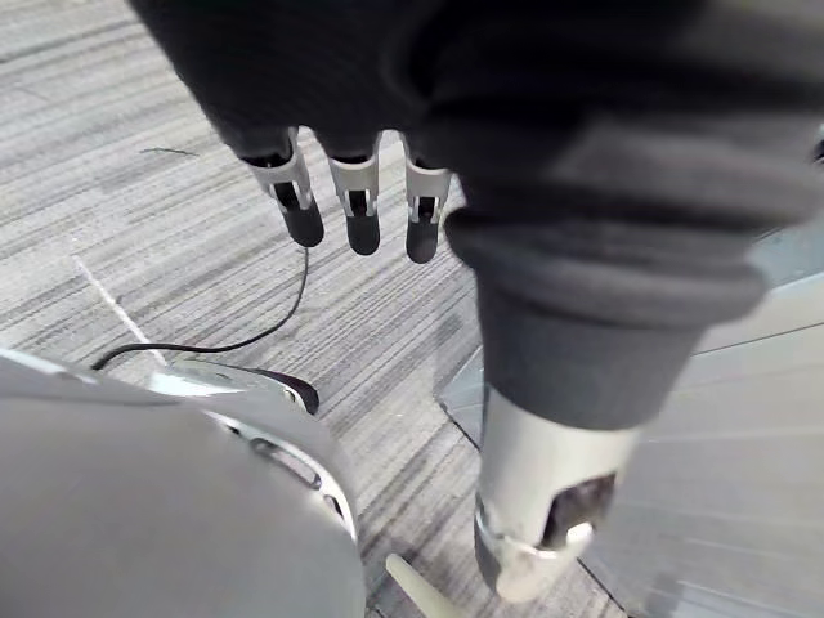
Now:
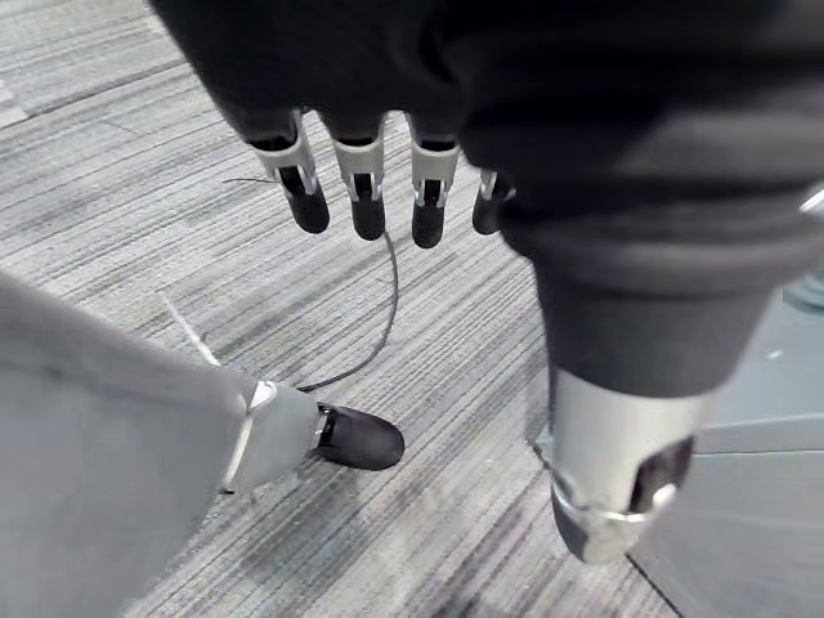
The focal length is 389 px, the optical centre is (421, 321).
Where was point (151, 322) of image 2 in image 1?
[66, 284]
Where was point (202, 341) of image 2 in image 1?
[118, 304]
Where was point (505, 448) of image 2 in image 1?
[414, 404]
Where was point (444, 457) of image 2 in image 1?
[358, 412]
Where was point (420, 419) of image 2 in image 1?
[335, 378]
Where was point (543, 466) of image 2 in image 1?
[448, 420]
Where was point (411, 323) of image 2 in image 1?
[328, 292]
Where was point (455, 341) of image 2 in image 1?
[370, 310]
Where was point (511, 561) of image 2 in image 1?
[414, 501]
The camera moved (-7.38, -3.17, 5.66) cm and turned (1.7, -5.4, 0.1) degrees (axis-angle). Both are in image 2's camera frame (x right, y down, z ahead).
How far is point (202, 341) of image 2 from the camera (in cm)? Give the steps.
Same point in image 1: (118, 304)
Lens distortion: small
With the camera's turn undone = (118, 304) rotated by (-1.7, 5.4, -0.1) degrees = (173, 317)
Disparity in x = 173 - 202 = -29 px
Pixels from centre = 173 - 421 = -248 px
Depth = (focal length * move right - pixels from centre * move ahead) / disparity = (389 * (-7.38) - (-248) * 5.66) / (-29) = (-2870.82 - (-1403.68)) / (-29) = -1467.14 / (-29) = 50.6 cm
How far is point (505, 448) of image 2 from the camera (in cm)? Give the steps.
Same point in image 1: (414, 404)
Lens distortion: small
With the camera's turn undone = (414, 404) rotated by (-1.7, 5.4, -0.1) degrees = (451, 416)
Disparity in x = 451 - 505 = -54 px
Pixels from centre = 451 - 421 = 30 px
Depth = (focal length * move right - pixels from centre * move ahead) / disparity = (389 * (-7.38) - 30 * 5.66) / (-54) = (-2870.82 - 169.8) / (-54) = -3040.62 / (-54) = 56.3 cm
